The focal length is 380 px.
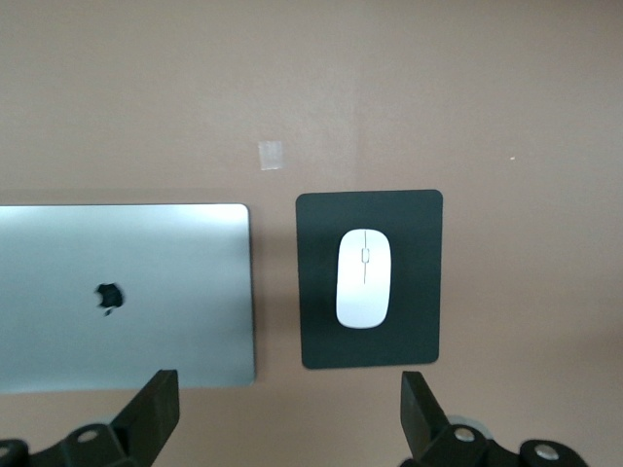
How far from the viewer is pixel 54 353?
423 millimetres

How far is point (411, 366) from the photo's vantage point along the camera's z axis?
1.480 ft

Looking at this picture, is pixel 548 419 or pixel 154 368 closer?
pixel 154 368

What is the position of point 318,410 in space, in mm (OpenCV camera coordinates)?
(5, 209, 455)

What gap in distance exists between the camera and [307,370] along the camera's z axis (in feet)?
1.465

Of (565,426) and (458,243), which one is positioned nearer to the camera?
(458,243)

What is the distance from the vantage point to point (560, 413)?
0.469 meters

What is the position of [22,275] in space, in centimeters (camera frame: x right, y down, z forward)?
(-31.7, 4.1, 40.6)

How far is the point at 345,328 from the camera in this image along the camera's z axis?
0.440 m

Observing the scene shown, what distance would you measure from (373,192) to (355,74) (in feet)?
0.410

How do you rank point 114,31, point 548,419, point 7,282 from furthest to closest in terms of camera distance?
point 548,419 > point 7,282 > point 114,31

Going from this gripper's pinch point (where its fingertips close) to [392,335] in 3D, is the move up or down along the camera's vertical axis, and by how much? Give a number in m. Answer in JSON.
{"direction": "down", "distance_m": 0.052}

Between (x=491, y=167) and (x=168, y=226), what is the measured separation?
0.358 meters

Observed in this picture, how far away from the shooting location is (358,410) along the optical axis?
0.458 metres

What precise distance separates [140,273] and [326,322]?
214 mm

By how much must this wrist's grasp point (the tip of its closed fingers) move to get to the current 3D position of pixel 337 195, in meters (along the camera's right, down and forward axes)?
(0.035, -0.109, 0.250)

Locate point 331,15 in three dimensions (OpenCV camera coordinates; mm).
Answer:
(17, -229, 385)

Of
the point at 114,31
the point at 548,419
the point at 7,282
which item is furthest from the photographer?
the point at 548,419

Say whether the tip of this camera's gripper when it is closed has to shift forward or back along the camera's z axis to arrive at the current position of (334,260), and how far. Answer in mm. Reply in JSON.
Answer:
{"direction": "forward", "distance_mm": 262}

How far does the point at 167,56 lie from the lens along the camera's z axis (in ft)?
1.263

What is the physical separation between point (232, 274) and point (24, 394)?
0.940ft

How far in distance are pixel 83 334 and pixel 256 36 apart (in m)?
0.375

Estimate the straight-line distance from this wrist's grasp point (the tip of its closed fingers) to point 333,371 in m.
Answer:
0.302

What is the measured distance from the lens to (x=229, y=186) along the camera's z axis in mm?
409

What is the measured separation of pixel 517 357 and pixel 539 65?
1.097ft

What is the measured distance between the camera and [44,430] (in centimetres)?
44.5
